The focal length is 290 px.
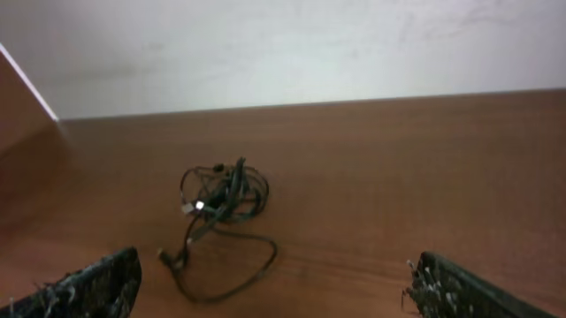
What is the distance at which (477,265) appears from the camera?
278 millimetres

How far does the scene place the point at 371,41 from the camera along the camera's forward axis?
54.1 cm

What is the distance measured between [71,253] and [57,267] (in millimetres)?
23

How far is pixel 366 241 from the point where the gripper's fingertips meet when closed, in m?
0.26

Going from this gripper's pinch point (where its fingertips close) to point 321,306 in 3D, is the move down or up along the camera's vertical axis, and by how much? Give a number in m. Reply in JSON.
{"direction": "down", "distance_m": 0.109}

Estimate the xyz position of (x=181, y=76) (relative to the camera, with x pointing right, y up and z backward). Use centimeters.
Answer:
(-24.5, 20.4, -71.0)

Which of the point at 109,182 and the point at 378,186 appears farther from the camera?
the point at 109,182

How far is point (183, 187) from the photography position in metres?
0.49

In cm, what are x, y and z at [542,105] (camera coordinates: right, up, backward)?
(43.0, 8.7, -46.7)

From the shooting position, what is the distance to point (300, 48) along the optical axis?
1.929 ft

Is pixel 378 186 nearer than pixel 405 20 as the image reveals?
Yes

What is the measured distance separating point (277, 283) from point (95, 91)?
810mm

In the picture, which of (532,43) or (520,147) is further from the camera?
(532,43)

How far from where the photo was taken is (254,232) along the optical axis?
1.222ft

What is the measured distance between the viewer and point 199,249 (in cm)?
37.0

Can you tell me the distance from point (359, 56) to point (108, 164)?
569 mm

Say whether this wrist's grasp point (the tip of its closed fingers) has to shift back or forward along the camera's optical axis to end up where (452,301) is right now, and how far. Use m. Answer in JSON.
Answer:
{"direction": "back", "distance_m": 0.019}

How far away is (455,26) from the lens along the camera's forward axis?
49.0cm

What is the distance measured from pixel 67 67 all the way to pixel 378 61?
32.52 inches

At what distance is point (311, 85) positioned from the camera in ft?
2.06

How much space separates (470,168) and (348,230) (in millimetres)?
193

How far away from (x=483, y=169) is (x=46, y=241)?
65.3 cm

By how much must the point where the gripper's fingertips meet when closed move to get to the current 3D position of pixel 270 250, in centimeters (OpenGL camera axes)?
(-1.2, -7.6, -25.0)

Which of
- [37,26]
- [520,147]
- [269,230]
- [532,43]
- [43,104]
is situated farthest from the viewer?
[43,104]

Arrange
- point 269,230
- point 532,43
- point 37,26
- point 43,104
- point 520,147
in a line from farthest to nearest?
point 43,104, point 37,26, point 532,43, point 520,147, point 269,230

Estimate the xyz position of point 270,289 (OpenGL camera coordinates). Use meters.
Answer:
(-0.011, -0.139, -0.305)

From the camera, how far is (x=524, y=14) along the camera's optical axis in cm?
45.5
